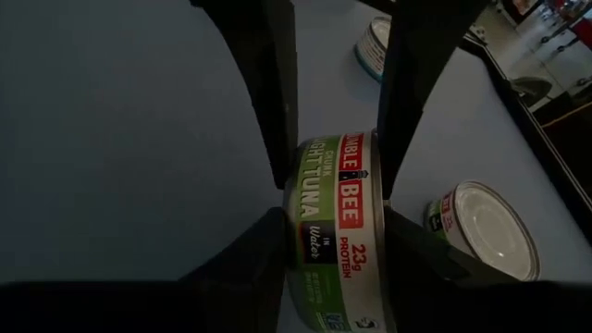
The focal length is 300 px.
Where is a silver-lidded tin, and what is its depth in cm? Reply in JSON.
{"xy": [334, 192], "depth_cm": 9.6}
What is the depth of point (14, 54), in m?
0.169
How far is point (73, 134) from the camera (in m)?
0.159
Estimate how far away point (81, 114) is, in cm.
16.7
